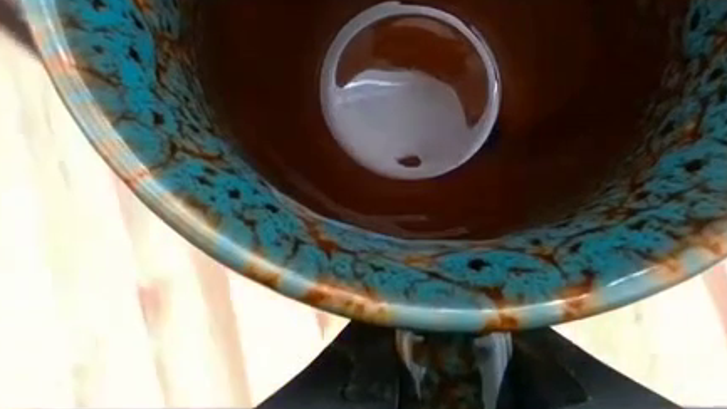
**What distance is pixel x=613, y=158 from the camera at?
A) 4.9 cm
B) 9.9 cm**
B

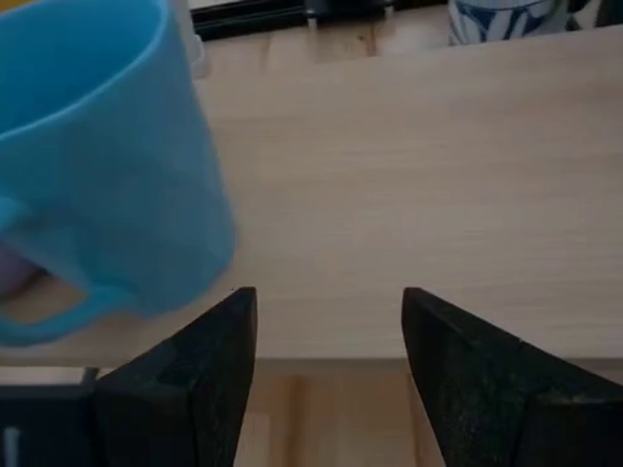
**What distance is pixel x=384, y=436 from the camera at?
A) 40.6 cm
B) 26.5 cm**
B

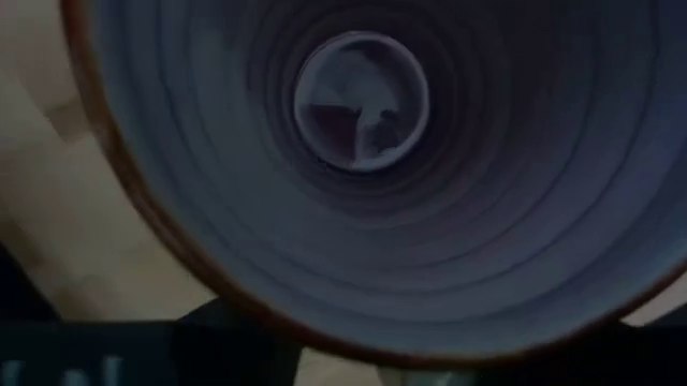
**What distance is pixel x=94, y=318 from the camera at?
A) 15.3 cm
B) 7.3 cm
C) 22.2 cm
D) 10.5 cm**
A

